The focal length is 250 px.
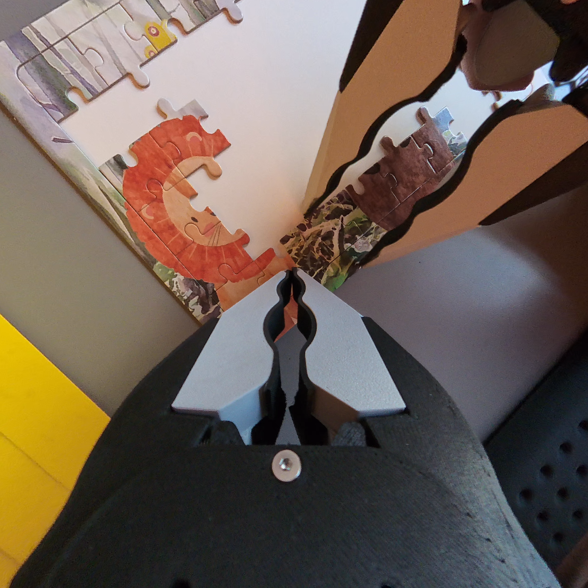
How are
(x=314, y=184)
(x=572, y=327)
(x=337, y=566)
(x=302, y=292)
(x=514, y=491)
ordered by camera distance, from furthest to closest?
(x=572, y=327), (x=514, y=491), (x=314, y=184), (x=302, y=292), (x=337, y=566)

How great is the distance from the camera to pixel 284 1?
0.497 ft

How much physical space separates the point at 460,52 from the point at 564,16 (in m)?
0.026

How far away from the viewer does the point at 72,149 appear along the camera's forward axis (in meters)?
0.136

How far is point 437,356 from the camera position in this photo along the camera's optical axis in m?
0.176

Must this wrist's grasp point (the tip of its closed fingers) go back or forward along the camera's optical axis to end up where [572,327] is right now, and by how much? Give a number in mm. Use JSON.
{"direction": "forward", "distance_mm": 41}

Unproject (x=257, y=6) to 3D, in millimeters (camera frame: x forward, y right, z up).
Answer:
(149, -22, 174)

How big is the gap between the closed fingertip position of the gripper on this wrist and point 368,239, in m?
0.057

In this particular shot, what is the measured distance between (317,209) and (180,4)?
13.9 centimetres

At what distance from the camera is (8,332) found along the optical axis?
4.78 inches

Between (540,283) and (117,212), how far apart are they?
0.295 m

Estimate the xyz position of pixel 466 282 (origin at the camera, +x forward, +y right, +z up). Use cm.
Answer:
(17.8, 12.5, 0.8)

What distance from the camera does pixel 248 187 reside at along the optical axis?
15.3cm

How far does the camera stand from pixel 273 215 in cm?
15.5

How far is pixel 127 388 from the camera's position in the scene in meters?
0.144

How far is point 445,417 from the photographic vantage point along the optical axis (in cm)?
6.2

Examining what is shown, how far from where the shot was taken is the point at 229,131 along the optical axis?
5.86 inches

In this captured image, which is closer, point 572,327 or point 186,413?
point 186,413

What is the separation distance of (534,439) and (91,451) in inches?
9.89

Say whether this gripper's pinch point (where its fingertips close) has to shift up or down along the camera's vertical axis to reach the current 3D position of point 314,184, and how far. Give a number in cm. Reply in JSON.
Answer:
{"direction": "up", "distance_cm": 4.6}

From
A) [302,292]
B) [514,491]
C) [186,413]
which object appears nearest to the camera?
[186,413]

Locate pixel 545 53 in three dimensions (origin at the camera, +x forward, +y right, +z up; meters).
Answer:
(0.087, 0.089, 0.085)

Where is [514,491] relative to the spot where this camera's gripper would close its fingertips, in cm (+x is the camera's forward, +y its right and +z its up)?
(1.2, 14.7, -14.6)

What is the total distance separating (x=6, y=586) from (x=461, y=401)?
11.41 inches

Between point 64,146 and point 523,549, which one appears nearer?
point 523,549

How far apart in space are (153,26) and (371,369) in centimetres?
21.3

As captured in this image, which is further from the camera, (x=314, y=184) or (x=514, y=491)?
(x=514, y=491)
